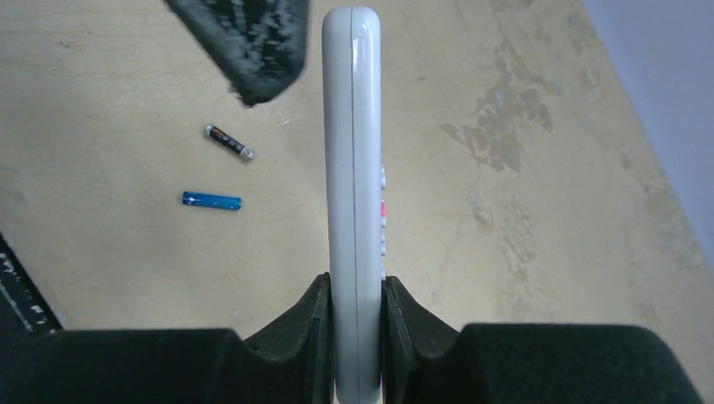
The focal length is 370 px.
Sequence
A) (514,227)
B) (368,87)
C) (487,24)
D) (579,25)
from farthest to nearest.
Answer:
(579,25), (487,24), (514,227), (368,87)

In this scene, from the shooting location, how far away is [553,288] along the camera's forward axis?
42.7 cm

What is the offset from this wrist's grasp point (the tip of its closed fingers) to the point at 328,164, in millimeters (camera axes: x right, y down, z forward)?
(-8, -38, -42)

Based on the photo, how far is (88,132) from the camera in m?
0.26

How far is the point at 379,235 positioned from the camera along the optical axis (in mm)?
112

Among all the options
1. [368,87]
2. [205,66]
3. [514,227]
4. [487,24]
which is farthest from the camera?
[487,24]

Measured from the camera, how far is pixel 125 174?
0.882 ft

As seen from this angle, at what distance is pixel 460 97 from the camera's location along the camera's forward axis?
40.9 centimetres

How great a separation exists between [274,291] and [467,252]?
0.20 m

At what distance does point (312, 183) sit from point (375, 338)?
0.22m

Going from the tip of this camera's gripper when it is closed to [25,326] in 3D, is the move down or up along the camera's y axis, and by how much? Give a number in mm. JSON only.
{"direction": "down", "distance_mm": 51}

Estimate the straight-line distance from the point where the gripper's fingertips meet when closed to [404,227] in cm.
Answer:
21.3

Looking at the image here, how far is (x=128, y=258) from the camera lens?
10.34 inches

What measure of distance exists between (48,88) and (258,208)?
0.550 feet

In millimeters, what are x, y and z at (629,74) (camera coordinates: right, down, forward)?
(402, -201, 547)

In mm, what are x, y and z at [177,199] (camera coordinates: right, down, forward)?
(-144, -6, 281)

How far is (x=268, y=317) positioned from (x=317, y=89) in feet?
0.68

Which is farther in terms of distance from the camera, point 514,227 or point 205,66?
point 514,227

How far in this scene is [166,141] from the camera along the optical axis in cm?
28.3

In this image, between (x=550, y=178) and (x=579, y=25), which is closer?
(x=550, y=178)

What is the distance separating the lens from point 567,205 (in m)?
0.46

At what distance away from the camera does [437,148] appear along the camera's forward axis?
1.267 feet

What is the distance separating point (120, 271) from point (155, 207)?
5.1 cm

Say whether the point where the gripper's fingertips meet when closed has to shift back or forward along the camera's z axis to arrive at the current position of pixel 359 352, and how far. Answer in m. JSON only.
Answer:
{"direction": "back", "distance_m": 0.031}

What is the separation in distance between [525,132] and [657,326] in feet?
1.09

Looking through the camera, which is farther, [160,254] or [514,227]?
[514,227]

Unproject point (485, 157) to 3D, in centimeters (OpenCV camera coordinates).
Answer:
(13.7, -5.6, 41.2)
